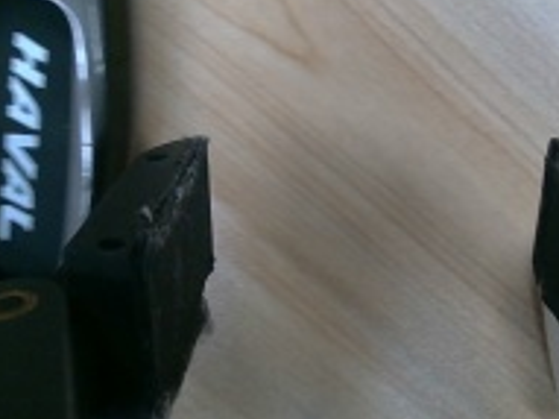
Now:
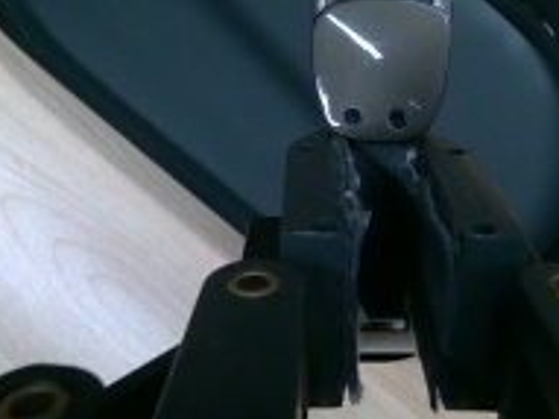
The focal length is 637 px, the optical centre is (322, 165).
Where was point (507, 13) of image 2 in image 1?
out of view
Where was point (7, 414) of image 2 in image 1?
on the gripper
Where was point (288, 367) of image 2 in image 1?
on the gripper
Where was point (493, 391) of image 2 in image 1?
on the gripper
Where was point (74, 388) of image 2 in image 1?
on the gripper
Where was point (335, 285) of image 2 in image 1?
on the gripper
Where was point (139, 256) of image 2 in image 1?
out of view
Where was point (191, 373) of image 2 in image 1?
on the gripper
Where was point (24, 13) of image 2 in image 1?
out of view
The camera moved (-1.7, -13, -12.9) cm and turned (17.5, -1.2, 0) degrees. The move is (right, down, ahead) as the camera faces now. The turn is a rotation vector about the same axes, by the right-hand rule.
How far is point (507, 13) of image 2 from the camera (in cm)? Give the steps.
Same point in image 1: out of view, so can't triangulate
Estimated depth: about 27.4 cm
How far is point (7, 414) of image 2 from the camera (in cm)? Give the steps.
Same point in image 1: it moves with the camera, so can't triangulate
Estimated depth: about 5.9 cm
